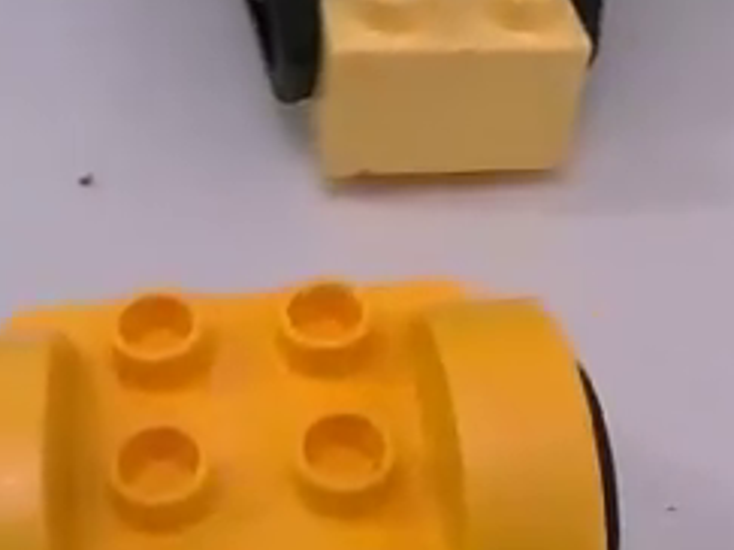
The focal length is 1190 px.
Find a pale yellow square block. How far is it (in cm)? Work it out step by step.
Pixel: (454, 34)
Opposite edges: (324, 37), (587, 37)
Size in pixels = 587 − 324 = 263 px
True size ≈ 3.2 cm
Depth = focal length × true size / size in pixels = 1190 × 3.2 / 263 = 14.5 cm
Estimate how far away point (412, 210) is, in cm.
15.7
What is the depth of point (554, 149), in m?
0.155
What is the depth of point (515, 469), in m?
0.096
